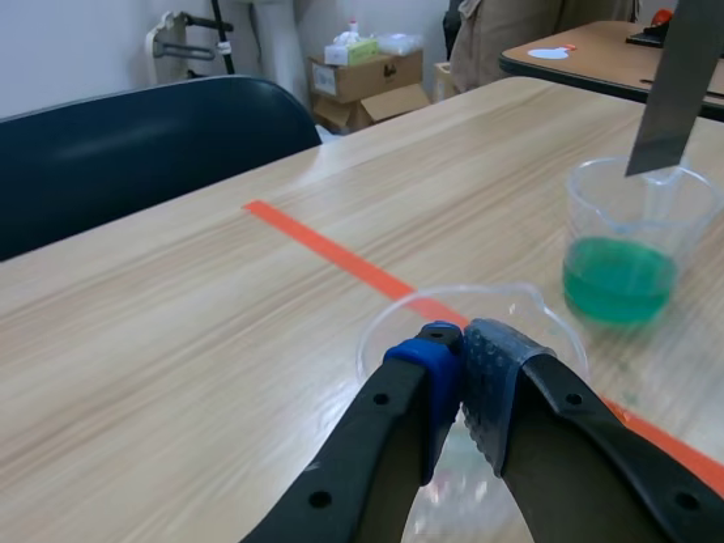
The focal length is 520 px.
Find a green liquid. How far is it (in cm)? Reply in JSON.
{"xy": [617, 280], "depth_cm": 32.9}
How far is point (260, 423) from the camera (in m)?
0.293
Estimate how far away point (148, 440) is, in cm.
28.3
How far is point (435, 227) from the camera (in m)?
0.456
